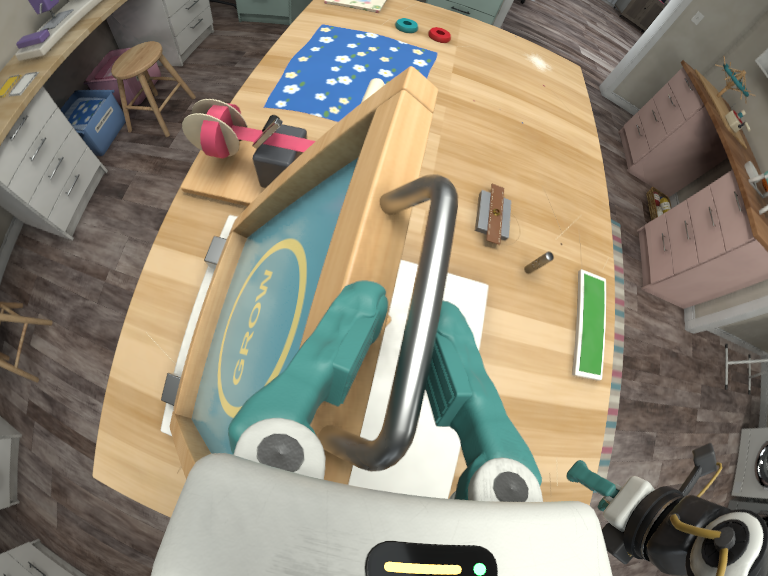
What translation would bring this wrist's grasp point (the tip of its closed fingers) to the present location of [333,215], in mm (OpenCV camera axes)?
(-40, -59, 104)

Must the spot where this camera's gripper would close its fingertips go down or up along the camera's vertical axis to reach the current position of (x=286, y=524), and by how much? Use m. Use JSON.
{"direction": "down", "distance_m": 0.020}

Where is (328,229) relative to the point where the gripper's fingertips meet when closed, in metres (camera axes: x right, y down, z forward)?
(-0.043, -0.049, 0.101)

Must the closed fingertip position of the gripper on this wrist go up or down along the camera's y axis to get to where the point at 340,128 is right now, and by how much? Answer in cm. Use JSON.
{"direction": "up", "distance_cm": 12.2}

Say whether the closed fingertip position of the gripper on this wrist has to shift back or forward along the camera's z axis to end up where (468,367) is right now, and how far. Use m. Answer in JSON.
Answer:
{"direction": "back", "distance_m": 0.025}

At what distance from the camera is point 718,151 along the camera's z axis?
1.428 metres

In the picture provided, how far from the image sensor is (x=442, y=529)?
4.0 cm

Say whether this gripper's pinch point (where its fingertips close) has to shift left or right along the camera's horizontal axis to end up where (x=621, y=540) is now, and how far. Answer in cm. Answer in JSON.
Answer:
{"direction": "right", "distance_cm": 19.8}

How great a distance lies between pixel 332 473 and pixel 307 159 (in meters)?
0.225

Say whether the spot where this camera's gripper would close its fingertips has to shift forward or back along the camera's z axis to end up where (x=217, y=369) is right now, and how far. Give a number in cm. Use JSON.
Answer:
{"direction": "forward", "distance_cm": 20.1}

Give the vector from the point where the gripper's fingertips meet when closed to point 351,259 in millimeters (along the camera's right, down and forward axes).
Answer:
(-18, -21, 12)

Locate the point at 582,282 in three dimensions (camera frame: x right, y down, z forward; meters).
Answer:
(0.369, -0.010, 0.563)

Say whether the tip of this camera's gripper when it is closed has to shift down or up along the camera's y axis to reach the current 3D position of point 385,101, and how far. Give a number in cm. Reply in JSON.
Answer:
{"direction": "up", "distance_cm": 11.9}

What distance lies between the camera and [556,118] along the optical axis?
70.5 cm

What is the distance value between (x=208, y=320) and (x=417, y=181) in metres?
0.361

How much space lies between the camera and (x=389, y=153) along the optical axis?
0.153m

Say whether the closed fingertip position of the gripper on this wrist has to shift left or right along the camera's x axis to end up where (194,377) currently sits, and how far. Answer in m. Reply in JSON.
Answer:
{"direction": "left", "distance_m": 0.241}

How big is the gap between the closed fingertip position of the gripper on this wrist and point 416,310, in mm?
21

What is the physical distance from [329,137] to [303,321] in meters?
0.135

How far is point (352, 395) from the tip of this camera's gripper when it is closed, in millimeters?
36
